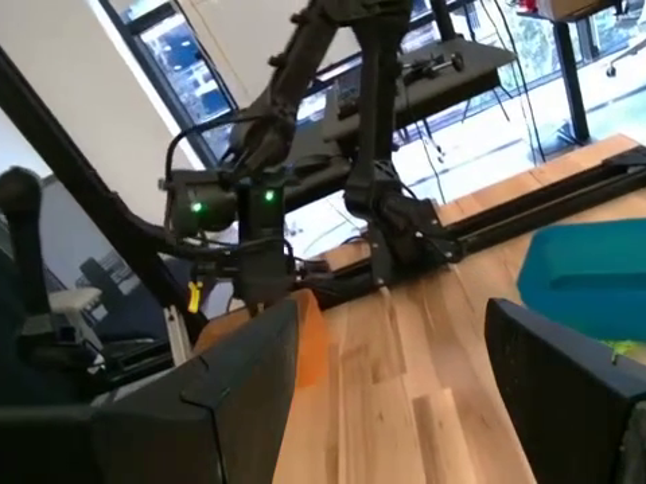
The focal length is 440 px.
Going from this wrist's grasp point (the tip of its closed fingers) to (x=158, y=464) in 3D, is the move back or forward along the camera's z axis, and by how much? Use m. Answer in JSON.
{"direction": "back", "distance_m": 0.062}

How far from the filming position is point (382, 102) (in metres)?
0.589

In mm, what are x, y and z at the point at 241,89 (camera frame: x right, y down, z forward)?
(-542, -1031, 2990)

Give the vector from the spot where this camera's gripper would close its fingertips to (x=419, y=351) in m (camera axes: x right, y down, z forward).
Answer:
(0.099, 0.115, 0.416)

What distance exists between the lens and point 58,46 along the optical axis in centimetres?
304.0

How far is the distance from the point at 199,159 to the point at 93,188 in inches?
126.03

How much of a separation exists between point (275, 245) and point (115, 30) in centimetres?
336.5

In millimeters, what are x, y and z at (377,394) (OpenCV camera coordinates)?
(63, 176, 499)

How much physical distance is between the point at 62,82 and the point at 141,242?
10.113 ft

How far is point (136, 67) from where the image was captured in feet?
10.722

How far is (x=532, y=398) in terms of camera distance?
3.16 inches

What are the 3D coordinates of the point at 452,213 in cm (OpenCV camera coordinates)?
(22.6, -5.0, 74.4)

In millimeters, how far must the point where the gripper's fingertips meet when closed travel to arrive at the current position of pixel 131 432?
76

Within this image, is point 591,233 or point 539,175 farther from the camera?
point 539,175

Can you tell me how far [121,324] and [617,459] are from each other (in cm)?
195.5

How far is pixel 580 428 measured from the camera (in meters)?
0.066

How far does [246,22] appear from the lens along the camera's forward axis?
282.0 cm

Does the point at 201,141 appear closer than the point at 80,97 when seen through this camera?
No

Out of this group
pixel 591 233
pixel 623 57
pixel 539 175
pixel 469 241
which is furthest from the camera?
pixel 623 57

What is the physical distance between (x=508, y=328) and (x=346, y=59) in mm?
3072

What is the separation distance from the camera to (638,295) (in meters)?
0.362

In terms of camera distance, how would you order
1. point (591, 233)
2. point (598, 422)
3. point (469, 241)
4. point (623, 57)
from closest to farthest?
point (598, 422)
point (591, 233)
point (469, 241)
point (623, 57)

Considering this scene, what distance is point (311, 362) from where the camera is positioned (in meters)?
0.552

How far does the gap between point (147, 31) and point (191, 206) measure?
3395 mm

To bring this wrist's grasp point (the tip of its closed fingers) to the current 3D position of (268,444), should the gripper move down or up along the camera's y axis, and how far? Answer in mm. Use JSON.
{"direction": "down", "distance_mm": 19}

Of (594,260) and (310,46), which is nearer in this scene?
(594,260)

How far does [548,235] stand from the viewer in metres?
0.494
